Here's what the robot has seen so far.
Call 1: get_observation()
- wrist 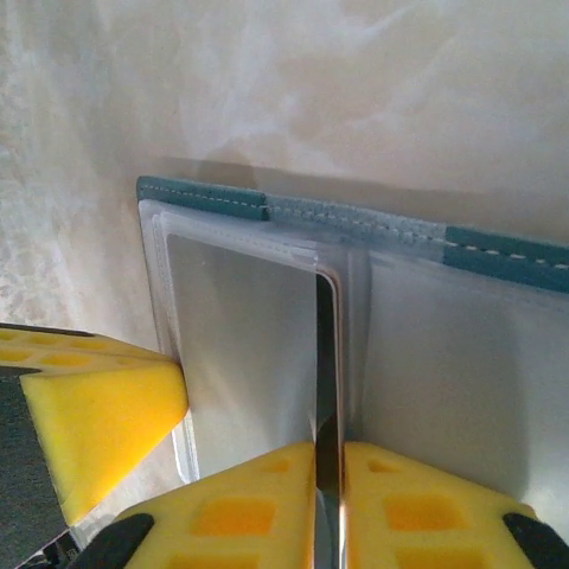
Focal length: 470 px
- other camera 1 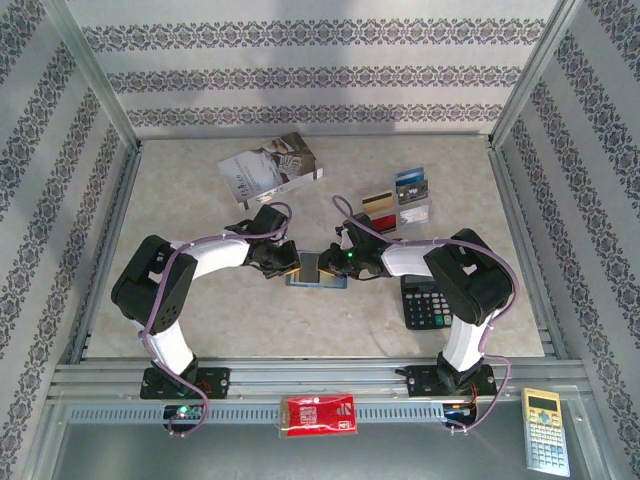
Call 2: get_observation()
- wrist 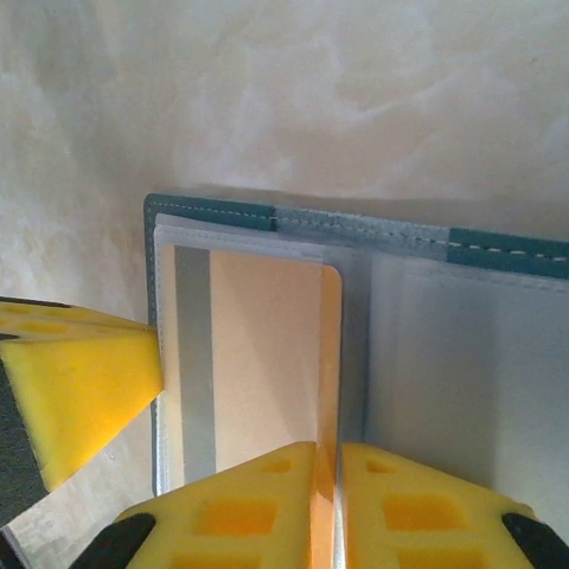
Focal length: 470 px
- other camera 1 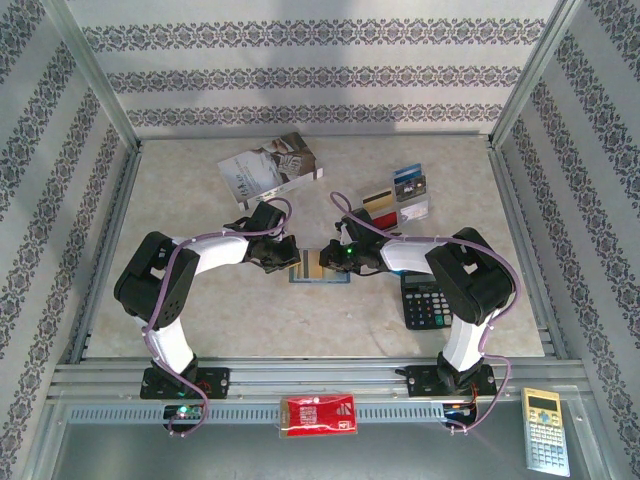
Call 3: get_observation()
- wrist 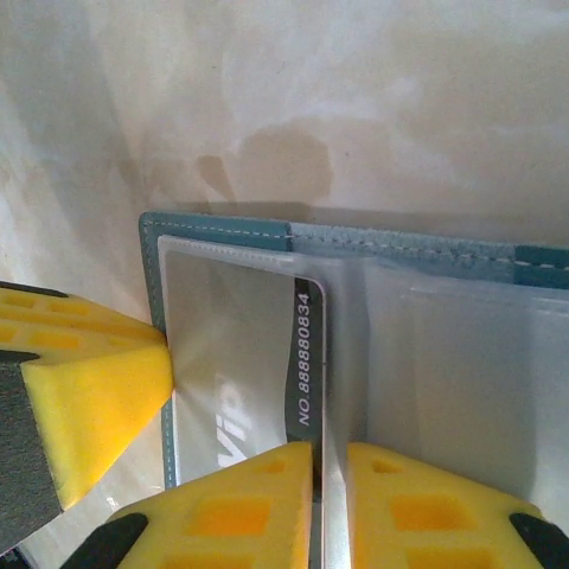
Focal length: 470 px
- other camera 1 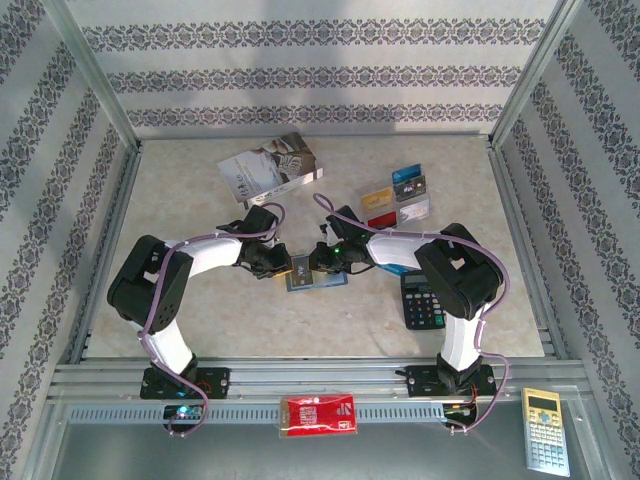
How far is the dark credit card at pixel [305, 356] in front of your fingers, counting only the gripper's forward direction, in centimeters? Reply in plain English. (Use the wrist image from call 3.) 1.0 cm forward.
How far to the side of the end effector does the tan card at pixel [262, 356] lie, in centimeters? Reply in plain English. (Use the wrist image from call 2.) Maybe 1.5 cm to the left.
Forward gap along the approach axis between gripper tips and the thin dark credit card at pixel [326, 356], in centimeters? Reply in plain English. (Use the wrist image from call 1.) Approximately 0.6 cm.
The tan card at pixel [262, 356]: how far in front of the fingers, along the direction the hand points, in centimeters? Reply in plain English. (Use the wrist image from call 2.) Something like 1.7 cm.
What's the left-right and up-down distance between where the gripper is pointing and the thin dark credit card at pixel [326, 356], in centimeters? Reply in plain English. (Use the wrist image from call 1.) 0.1 cm to the left and 2.2 cm up in the gripper's frame.
